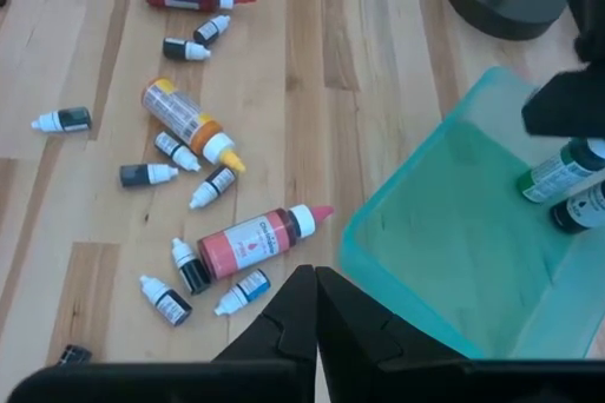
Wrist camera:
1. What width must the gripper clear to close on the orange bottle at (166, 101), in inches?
1.3 inches, roughly.
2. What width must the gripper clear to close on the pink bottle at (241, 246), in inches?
1.4 inches, roughly.
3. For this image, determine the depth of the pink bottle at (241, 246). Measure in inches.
It's about 11.9 inches away.
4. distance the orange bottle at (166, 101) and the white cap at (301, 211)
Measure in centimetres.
Around 15.7 centimetres, point to point.
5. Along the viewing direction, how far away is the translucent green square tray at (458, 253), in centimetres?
Roughly 36.1 centimetres from the viewpoint.
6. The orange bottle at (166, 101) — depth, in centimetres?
Its depth is about 34.4 centimetres.
